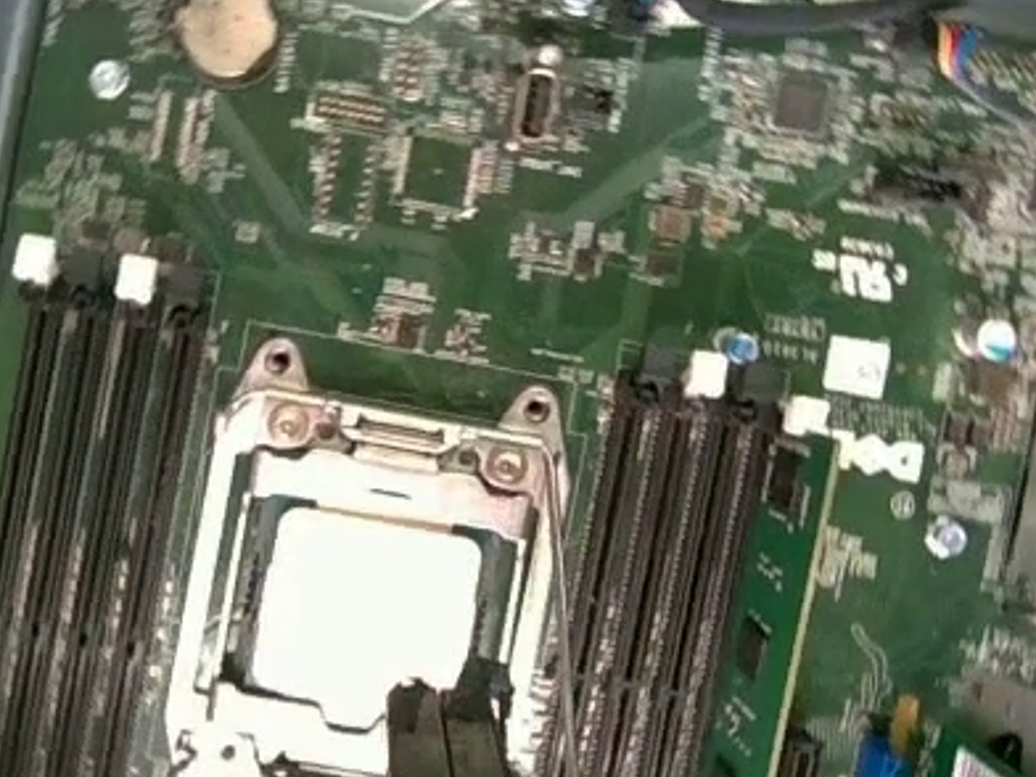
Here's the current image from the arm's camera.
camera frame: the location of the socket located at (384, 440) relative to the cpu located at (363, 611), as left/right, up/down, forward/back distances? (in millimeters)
4 to the right, 36 up, 2 forward
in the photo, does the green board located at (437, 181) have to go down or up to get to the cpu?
down
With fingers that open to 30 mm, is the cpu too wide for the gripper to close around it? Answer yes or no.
yes
